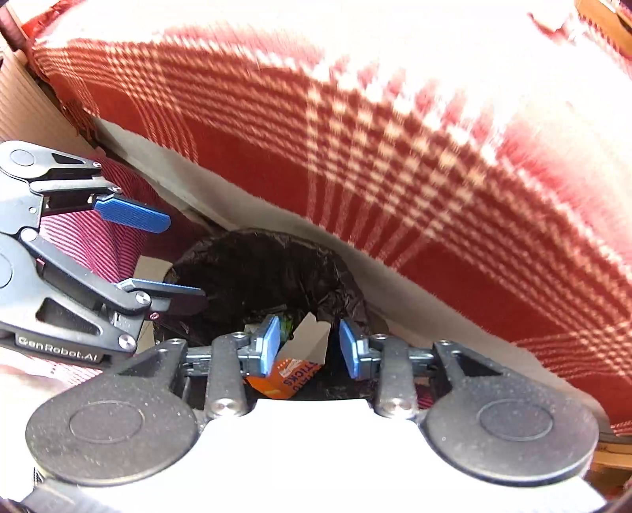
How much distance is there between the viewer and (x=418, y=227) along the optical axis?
0.16m

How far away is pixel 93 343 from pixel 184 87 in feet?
0.55

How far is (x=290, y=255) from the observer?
15.09 inches

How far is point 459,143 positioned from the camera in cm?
10.2

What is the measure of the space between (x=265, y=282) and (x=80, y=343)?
0.40 m

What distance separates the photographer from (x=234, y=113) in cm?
16.6

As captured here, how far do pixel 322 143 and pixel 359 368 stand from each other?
11.0cm

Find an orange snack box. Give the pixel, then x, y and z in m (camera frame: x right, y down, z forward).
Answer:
(292, 377), at (-0.029, 0.191, 0.415)

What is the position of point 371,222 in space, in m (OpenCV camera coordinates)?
(0.039, -0.019, 0.189)

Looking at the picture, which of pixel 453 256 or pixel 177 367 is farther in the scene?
pixel 453 256

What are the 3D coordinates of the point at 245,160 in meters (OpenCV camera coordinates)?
(-0.051, -0.068, 0.212)

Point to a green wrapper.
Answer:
(286, 324)

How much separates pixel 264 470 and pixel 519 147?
0.439 ft

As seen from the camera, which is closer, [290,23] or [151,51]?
[290,23]

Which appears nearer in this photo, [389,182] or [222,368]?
[222,368]

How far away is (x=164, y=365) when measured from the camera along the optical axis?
69 millimetres

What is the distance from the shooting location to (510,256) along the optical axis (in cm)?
12.5

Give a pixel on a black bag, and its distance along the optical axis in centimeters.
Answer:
[260,268], 43.4 centimeters

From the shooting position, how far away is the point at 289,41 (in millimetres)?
119

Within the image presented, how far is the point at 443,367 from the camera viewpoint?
71 mm
